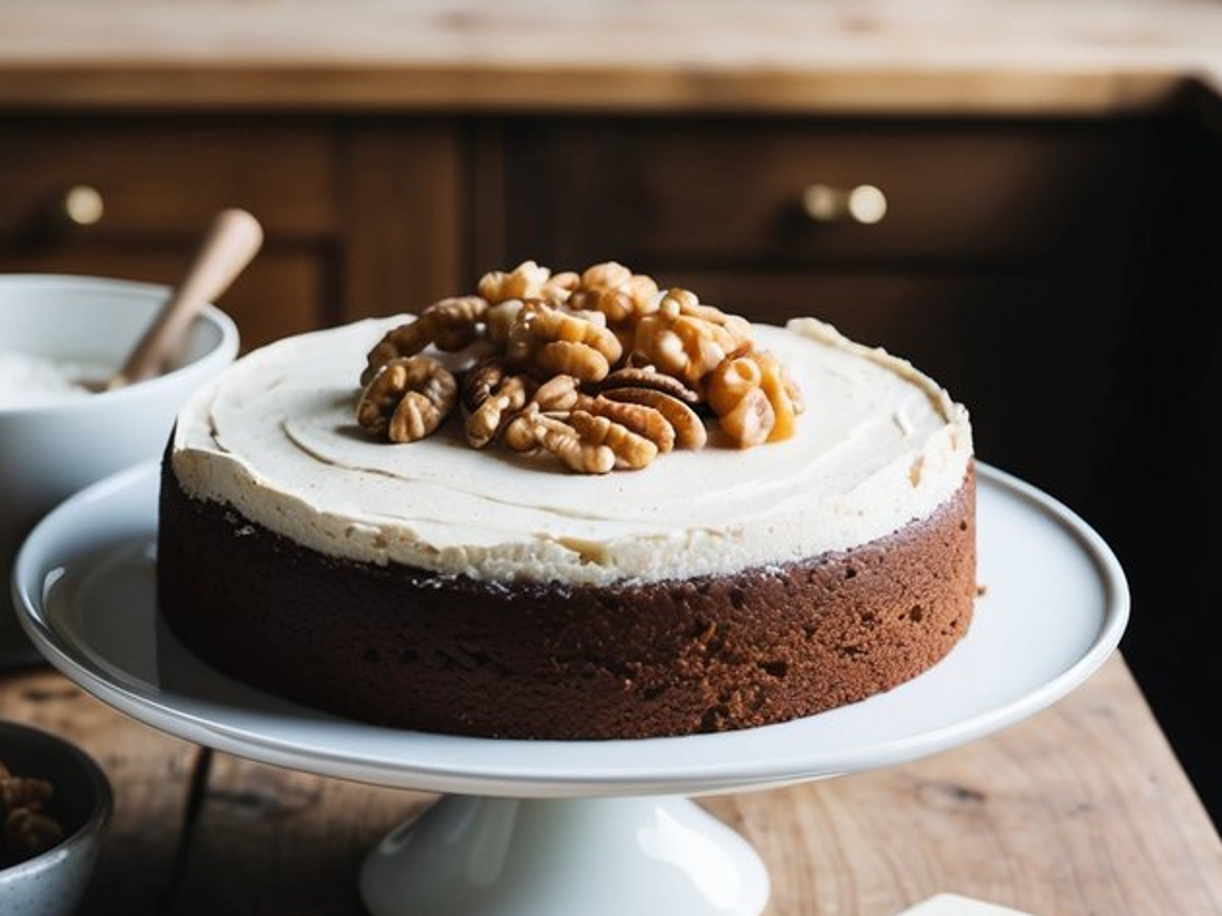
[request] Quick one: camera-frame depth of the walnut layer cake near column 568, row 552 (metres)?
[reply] Depth: 1.002 m.
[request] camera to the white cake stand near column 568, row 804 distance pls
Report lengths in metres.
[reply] Looks like 1.056 m.
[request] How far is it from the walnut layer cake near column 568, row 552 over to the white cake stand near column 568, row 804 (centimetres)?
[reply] They're about 8.9 cm apart.
